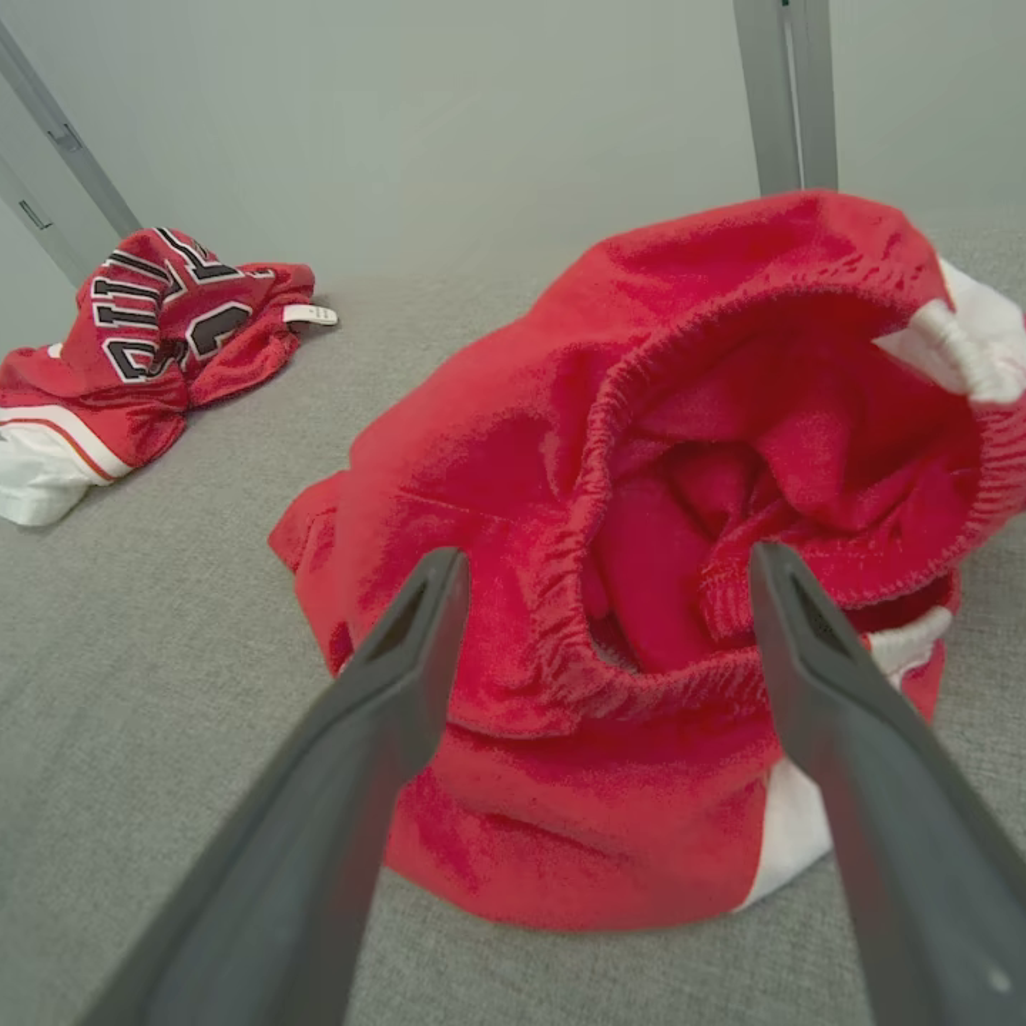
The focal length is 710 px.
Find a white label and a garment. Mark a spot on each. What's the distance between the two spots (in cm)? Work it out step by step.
White label: at (301, 311), depth ≈ 45.4 cm
Garment: at (763, 379), depth ≈ 15.8 cm
Offset across the image ≈ 24.5 cm
Depth offset = 45.4 − 15.8 = 29.6 cm
Total distance = √(offset across the image² + depth offset²) = √(24.5² + 29.6²) = 38.4 cm
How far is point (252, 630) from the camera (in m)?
0.269
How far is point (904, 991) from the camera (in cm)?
6.0
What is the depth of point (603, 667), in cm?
14.2
